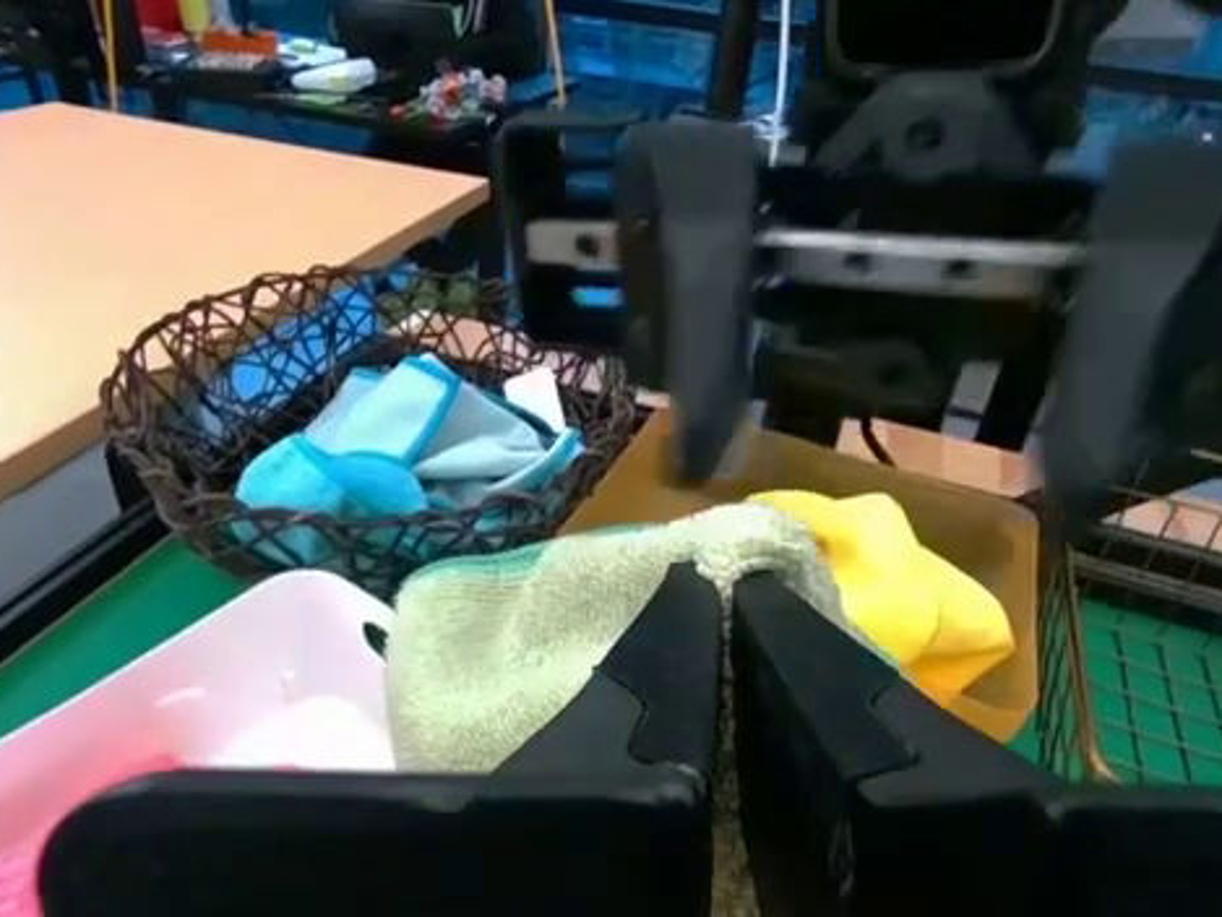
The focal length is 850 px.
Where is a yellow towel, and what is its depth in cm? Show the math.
Location: (923, 608)
Edge pixels: (802, 492), (985, 670)
Size in the image = sqrt((985 - 802)^2 + (670 - 492)^2) = 255 px
Real size: about 12.8 cm
Depth = focal length * real size / size in the image = 850 * 12.8 / 255 = 42.7 cm
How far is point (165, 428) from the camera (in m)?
0.520
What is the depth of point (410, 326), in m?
0.686
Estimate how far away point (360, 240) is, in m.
0.943
